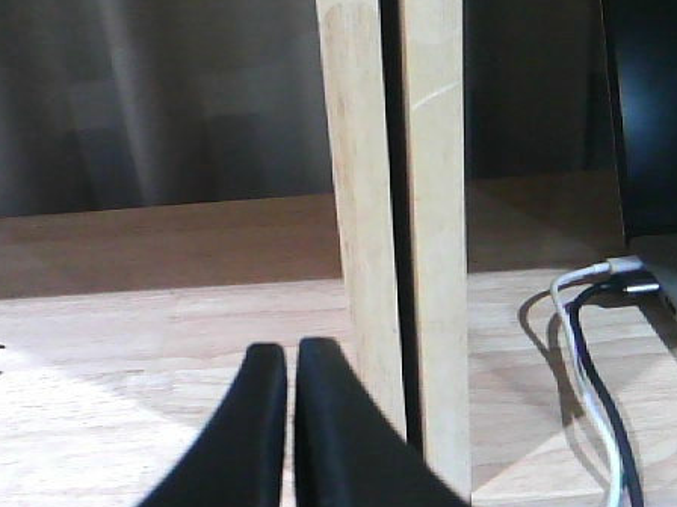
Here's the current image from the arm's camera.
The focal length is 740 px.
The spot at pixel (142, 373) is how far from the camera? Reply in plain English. The spot at pixel (142, 373) is at a depth of 15.5 in.
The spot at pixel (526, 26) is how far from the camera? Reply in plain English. The spot at pixel (526, 26) is at a depth of 23.2 in.
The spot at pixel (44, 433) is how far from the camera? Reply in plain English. The spot at pixel (44, 433) is at a depth of 14.1 in.
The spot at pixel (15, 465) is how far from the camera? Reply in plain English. The spot at pixel (15, 465) is at a depth of 13.5 in.
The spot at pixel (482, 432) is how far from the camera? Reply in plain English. The spot at pixel (482, 432) is at a depth of 13.7 in.
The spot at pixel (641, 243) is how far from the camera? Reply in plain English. The spot at pixel (641, 243) is at a depth of 17.6 in.
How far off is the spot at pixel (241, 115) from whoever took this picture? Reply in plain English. In camera coordinates, the spot at pixel (241, 115) has a depth of 25.2 in.
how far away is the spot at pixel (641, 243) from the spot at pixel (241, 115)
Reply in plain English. As the crow flies, the spot at pixel (241, 115) to the spot at pixel (641, 243) is 13.4 in.
